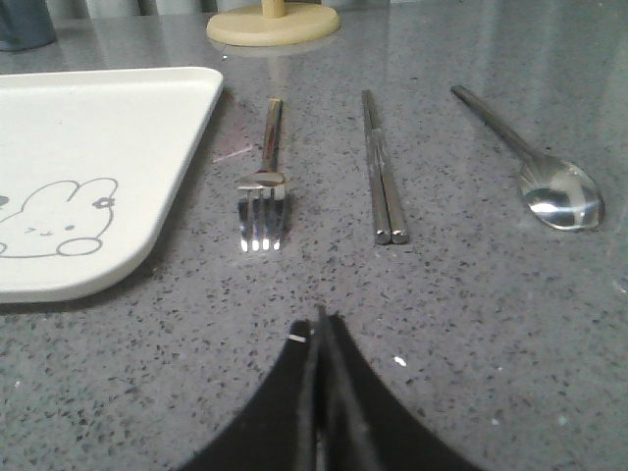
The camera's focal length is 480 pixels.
If this photo were printed on thin paper and viewed through the back against a light, would the chopsticks at <383, 177> appear to the left or right of the fork at <266, 187>? Answer: left
In the image, which direction should the fork at <266, 187> be nudged to increase its distance from the spoon at <545, 167>, left or right? Answer: left
Taking horizontal pixel position as a number rising toward the right, does the spoon at <545, 167> score higher than the chopsticks at <383, 177>? Answer: yes
